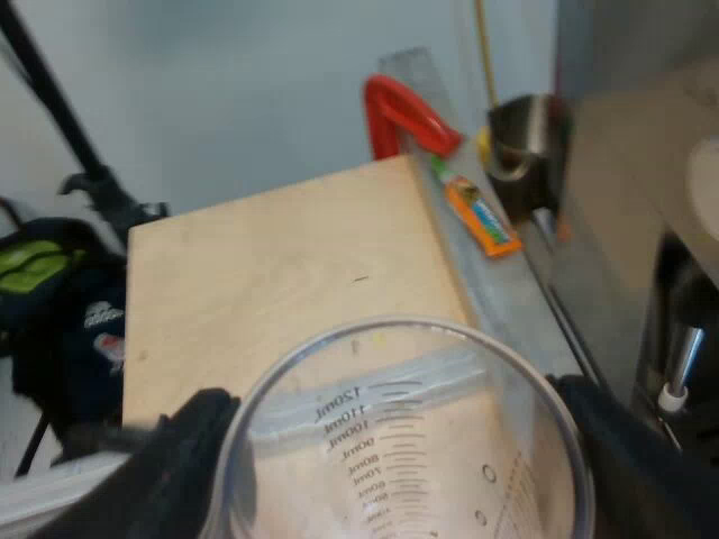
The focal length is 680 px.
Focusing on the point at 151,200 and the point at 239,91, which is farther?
the point at 151,200

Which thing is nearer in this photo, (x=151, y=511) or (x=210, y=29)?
(x=151, y=511)

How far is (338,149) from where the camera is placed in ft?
4.223

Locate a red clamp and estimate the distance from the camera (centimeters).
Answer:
[399, 112], 60.4 centimeters

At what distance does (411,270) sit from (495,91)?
72.6cm

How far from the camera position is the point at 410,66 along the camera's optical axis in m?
0.668

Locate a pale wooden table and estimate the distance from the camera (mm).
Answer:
(270, 270), 609 mm

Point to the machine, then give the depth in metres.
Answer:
(612, 258), 0.364 metres

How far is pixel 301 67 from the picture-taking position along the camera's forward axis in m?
1.141

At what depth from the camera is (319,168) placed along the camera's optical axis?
1316mm

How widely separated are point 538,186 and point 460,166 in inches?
2.88

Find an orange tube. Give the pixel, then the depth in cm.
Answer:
[481,213], 52.2 cm

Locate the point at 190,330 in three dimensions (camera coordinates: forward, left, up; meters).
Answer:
(0.583, 0.152, -0.038)

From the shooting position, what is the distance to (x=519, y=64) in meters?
1.167

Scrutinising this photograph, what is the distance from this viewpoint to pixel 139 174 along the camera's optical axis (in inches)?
49.16

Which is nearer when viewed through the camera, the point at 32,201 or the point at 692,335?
the point at 692,335

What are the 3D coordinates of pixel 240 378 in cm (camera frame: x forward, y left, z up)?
(54.2, 10.1, -7.4)

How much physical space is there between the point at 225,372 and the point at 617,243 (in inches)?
12.83

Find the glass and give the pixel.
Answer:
(348, 414)

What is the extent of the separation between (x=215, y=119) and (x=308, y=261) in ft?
2.207

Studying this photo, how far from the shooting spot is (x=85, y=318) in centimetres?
132.6

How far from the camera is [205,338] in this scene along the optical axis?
0.575 m

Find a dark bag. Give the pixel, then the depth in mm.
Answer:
(56,303), 1303 mm
